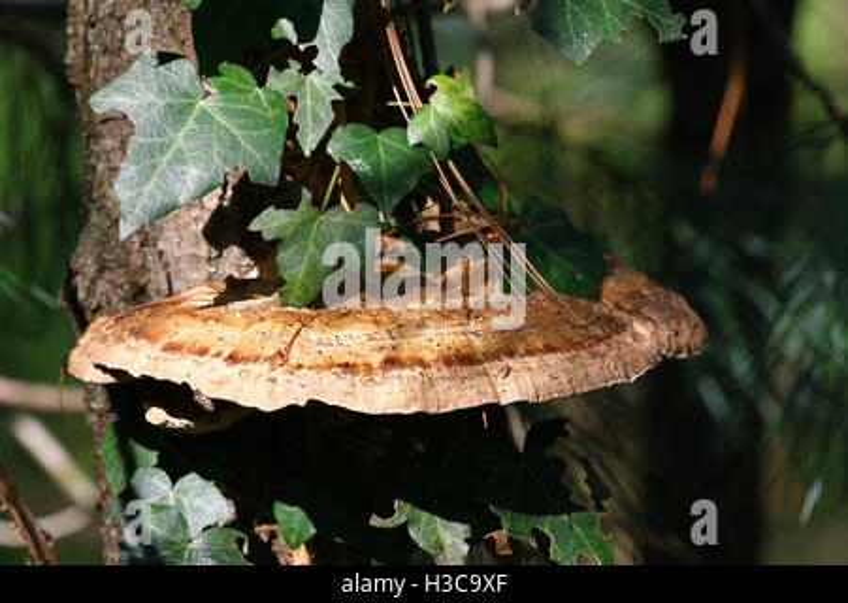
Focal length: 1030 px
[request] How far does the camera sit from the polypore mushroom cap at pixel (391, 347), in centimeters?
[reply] 34.8 cm
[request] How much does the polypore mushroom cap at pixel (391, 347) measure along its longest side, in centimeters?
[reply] 21.7 cm
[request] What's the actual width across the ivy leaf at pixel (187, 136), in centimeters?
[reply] 5.7 cm
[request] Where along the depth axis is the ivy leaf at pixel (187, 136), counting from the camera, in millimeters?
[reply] 371 mm
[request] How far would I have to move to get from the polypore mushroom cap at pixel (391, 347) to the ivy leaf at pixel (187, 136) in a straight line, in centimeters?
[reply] 10.8 cm
